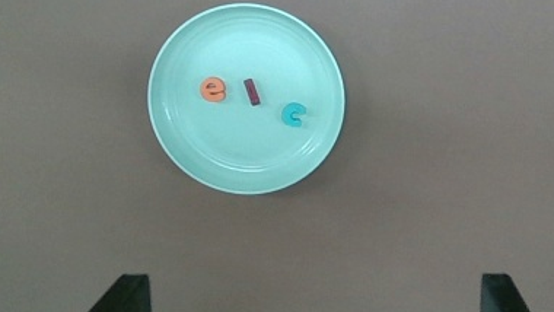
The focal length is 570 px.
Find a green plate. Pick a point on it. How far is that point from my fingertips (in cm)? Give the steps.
Where the fingertips would meet: at (317, 287), depth ≈ 16.4 cm
Green plate: at (247, 155), depth ≈ 60.0 cm
Ahead = object depth − fingertip depth = 60.0 − 16.4 = 43.6 cm
Right of the fingertips ≈ -10.2 cm
Down from the fingertips ≈ 2.5 cm
Straight-line distance = √(ahead² + right² + down²) = √(43.6² + (-10.2)² + 2.5²) = 44.8 cm
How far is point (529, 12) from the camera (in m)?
0.596
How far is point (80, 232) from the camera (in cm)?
61.4
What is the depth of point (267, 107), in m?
0.594
